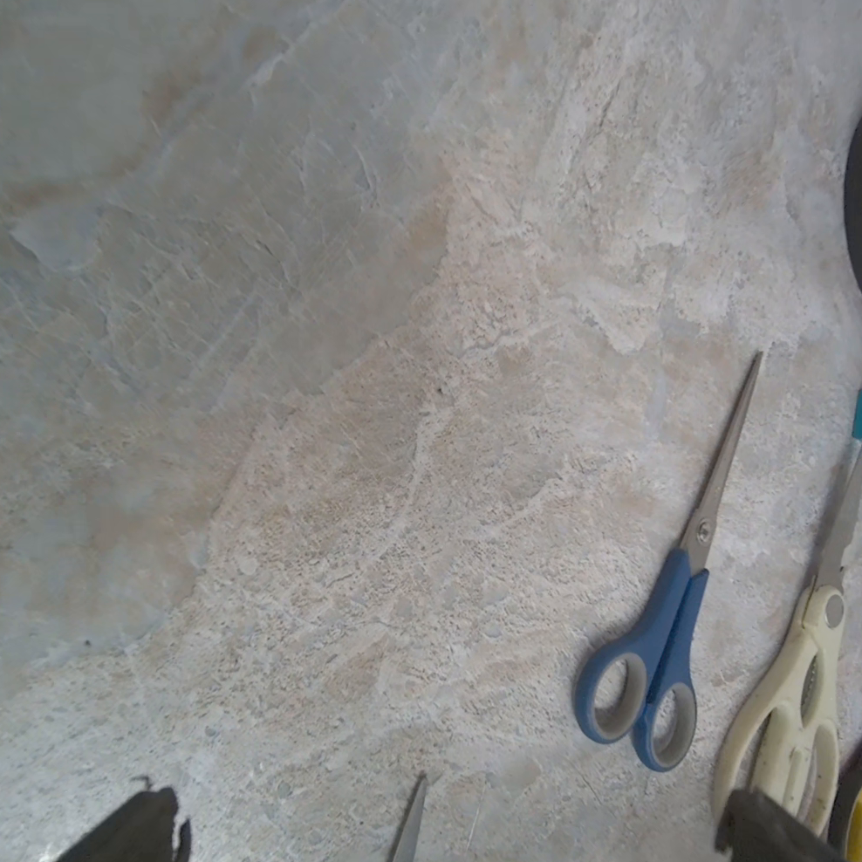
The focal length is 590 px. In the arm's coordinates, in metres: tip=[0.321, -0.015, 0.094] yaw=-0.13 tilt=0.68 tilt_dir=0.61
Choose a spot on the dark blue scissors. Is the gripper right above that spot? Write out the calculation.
Dark blue scissors: pixel (654, 650)
Where the gripper would land: (304, 664)
Offset right in the picture: about 0.132 m
Offset up in the picture: about -0.014 m, after correcting for the viewing angle (in raw pixels, the point is above the landing spot)
Picture right, in the arm's axes = (cos(yaw), sin(yaw)) = (cos(-0.13), sin(-0.13)) = (0.992, -0.130)
Picture up, in the arm's axes = (-sin(yaw), cos(yaw)) = (0.130, 0.992)
Move = offset right * picture right + offset up * picture up = 0.132 * (0.992, -0.130) + (-0.014) * (0.130, 0.992) = (0.129, -0.031) m
Goal = tip + move = (0.321, -0.015) + (0.129, -0.031) = (0.450, -0.046) m
Distance to move = sqrt(0.129^2 + (-0.031)^2) = 0.133 m
Lined up (within 0.02 m)? 0.133 >= 0.02, so no
